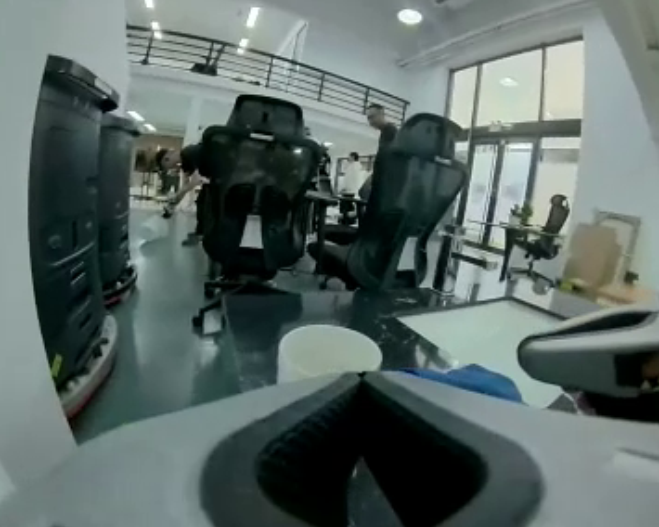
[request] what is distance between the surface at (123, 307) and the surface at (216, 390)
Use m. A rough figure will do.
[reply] 0.9 meters
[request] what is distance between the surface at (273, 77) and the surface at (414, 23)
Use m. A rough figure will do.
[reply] 3.4 meters
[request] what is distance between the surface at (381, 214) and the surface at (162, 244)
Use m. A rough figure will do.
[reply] 2.6 meters
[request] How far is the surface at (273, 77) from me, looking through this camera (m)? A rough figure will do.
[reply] 5.2 meters
